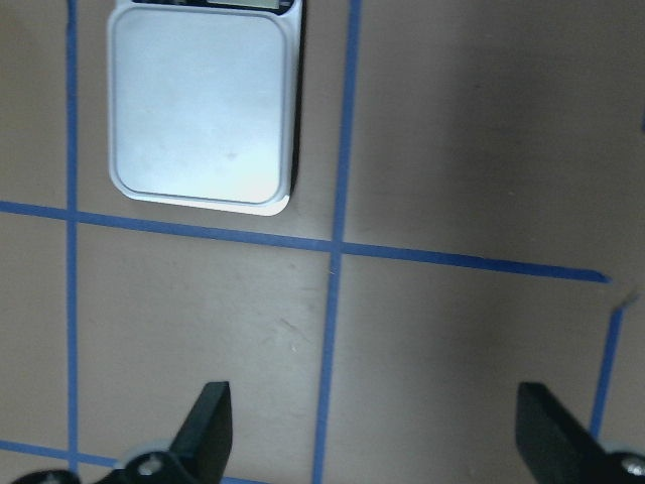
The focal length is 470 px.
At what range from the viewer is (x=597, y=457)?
0.102 meters

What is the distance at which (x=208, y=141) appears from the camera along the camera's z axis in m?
0.385

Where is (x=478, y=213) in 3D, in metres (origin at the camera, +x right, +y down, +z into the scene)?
(0.126, -0.023, 0.403)

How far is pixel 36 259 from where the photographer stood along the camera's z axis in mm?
431

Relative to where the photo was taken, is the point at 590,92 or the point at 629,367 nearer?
the point at 590,92

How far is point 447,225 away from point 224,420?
1.020 ft

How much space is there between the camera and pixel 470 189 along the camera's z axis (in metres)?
0.400

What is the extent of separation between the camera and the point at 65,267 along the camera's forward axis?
1.412 ft

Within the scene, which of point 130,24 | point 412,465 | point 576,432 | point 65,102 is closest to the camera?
point 576,432

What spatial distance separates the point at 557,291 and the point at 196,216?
0.323m

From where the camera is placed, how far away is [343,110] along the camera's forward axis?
39.3cm

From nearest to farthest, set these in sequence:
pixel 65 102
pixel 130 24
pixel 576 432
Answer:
pixel 576 432
pixel 130 24
pixel 65 102

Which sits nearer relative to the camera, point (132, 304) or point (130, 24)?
point (130, 24)

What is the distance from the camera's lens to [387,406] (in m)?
0.438

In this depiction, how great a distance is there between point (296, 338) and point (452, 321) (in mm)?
141

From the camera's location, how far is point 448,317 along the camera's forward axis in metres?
0.420

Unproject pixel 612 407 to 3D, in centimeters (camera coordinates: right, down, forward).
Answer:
(25.4, 15.1, 42.4)

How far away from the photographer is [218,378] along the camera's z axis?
0.442 meters

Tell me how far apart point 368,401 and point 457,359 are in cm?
9.1

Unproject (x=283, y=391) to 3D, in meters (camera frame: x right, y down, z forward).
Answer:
(-0.044, 0.142, 0.441)

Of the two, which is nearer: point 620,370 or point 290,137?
point 290,137

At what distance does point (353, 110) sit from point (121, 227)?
0.750 feet

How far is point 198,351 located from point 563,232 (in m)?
0.343
